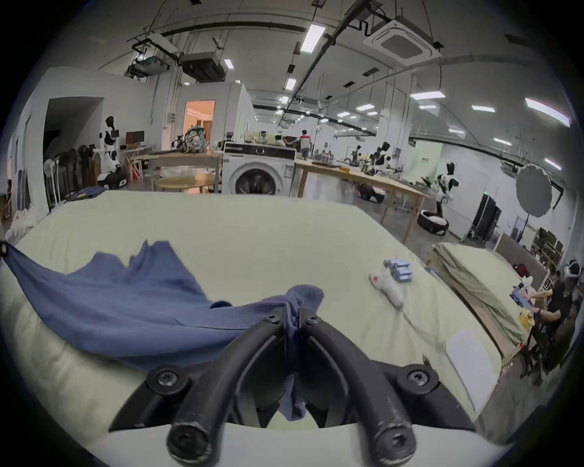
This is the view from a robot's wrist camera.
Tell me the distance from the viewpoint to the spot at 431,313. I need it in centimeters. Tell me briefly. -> Maybe 33 centimeters.
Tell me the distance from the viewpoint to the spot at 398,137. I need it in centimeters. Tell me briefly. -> Maybe 501 centimeters.
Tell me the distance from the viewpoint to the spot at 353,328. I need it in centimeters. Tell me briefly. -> Maybe 30 centimeters.
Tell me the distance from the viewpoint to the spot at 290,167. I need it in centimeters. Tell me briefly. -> Maybe 137 centimeters.
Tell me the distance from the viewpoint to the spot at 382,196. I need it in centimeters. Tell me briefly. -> Maybe 384 centimeters.
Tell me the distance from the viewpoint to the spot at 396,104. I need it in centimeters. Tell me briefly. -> Maybe 441 centimeters.
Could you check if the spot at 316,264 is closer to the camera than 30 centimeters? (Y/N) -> N
